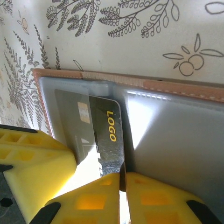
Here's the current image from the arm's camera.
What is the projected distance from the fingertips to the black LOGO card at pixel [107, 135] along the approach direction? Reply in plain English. Looking down the gripper's axis, the fingertips are behind the black LOGO card at pixel [107, 135] by 1.1 centimeters.
